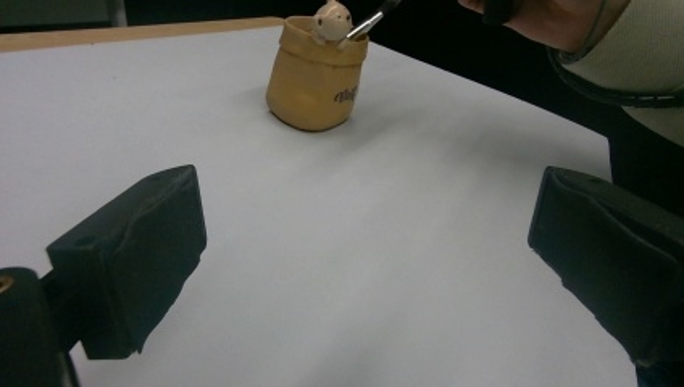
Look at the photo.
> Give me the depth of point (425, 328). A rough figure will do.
7 inches.
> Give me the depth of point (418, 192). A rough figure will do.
11 inches.
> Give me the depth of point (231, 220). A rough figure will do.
8 inches.
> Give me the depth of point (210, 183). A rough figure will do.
9 inches.
